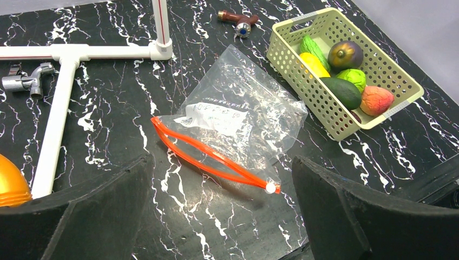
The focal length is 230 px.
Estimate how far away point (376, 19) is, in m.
0.77
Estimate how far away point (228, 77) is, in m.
0.52
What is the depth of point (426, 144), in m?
0.53
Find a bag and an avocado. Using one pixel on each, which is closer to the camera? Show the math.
Bag: at (235, 125), depth ≈ 36.3 cm
Avocado: at (345, 90), depth ≈ 44.7 cm
Depths: 36.3 < 44.7
Answer: bag
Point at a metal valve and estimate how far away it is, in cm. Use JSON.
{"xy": [16, 82], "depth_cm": 42.9}
